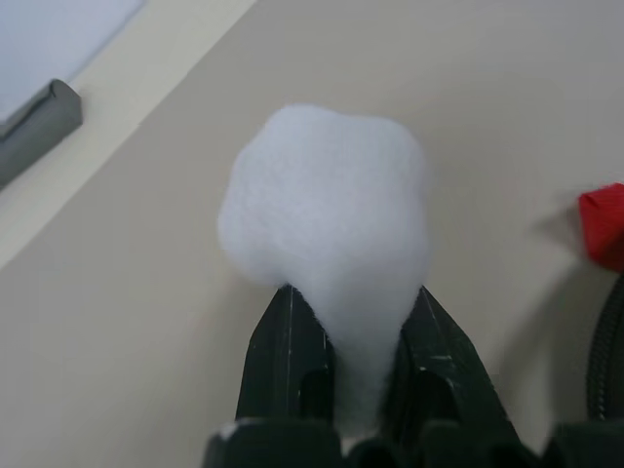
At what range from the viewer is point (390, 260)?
0.064 meters

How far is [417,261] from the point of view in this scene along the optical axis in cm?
6.7

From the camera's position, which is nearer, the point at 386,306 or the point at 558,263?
the point at 386,306

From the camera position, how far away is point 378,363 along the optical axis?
0.215 ft

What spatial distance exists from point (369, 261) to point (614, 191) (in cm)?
11.0

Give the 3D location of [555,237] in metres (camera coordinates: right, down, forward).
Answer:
(0.087, 0.000, 0.135)

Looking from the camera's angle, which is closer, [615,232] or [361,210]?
[361,210]

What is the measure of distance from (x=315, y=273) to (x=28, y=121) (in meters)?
0.415

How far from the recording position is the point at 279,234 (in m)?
0.071

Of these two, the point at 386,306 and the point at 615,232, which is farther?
the point at 615,232

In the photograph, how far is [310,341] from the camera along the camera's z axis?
6.2cm

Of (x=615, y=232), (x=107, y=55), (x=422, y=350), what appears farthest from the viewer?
(x=107, y=55)

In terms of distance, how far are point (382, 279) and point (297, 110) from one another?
0.149 feet

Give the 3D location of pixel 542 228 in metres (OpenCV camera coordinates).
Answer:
(0.084, -0.003, 0.138)

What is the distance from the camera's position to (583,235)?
0.430ft

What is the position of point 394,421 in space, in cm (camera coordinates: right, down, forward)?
(1.5, 3.2, 6.6)

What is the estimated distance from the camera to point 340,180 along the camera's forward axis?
71 mm

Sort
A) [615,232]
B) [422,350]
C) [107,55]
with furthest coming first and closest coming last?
[107,55] > [615,232] > [422,350]

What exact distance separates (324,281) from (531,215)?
112 mm

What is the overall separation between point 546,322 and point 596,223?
3.6 cm

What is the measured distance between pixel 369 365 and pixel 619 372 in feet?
0.263

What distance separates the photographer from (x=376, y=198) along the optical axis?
0.068 m

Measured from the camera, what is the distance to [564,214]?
13.8 cm
